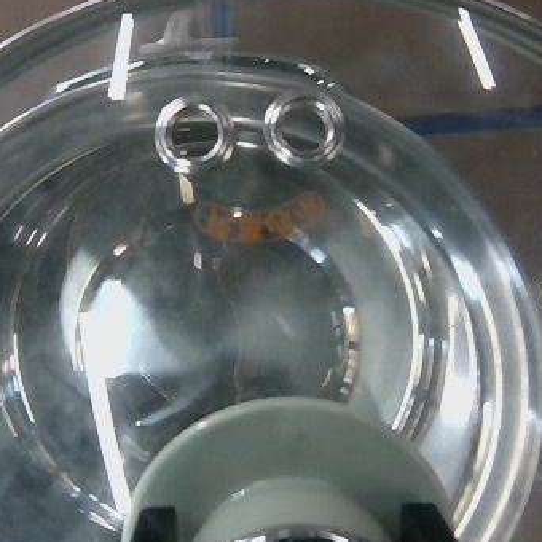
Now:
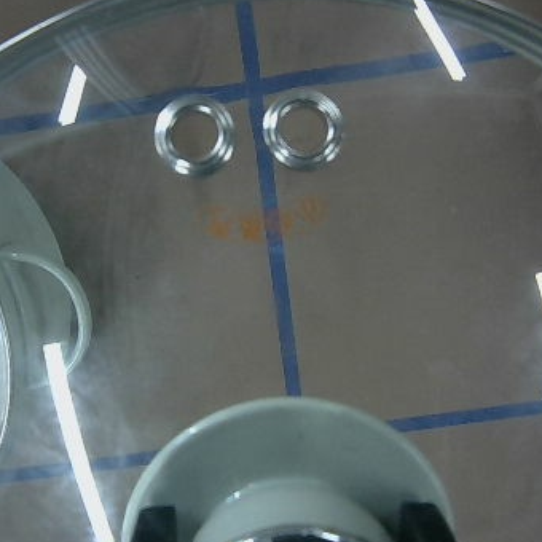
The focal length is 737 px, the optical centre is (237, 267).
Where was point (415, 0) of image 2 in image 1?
moved
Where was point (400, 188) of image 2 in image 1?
out of view
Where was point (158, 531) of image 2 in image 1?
on the gripper
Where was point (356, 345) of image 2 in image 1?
out of view
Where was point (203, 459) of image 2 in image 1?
moved
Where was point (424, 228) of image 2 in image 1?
out of view
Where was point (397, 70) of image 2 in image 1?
out of view
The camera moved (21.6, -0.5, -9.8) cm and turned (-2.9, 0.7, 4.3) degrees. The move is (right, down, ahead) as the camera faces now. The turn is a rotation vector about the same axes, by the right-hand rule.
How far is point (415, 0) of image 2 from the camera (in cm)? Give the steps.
In image 1: it moved, so can't triangulate
Depth by eye ≈ 17.5 cm
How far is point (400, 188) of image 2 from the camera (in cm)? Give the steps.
In image 1: out of view, so can't triangulate
Depth by eye ≈ 44.2 cm
